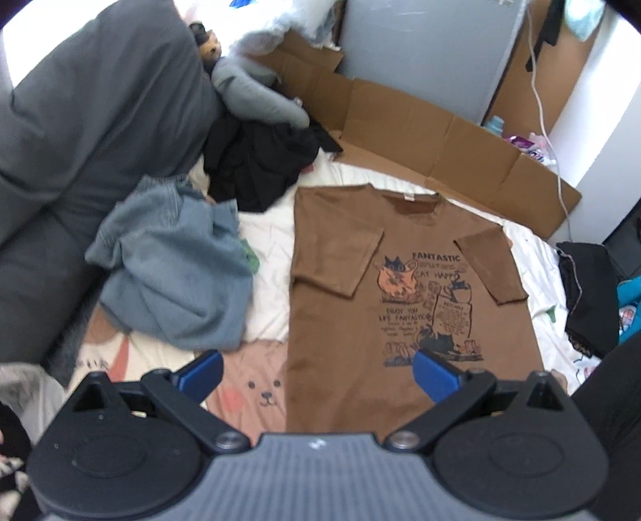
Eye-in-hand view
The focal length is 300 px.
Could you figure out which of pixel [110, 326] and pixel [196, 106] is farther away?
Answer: pixel [196, 106]
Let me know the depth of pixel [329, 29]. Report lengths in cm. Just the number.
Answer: 55.6
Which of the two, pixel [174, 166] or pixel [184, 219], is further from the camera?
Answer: pixel [174, 166]
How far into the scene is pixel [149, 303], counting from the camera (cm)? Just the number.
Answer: 40.2
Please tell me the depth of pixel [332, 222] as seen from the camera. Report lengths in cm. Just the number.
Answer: 58.3
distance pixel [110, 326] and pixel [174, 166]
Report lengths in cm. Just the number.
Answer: 34.8
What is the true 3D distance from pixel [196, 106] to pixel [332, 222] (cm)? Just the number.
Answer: 38.7
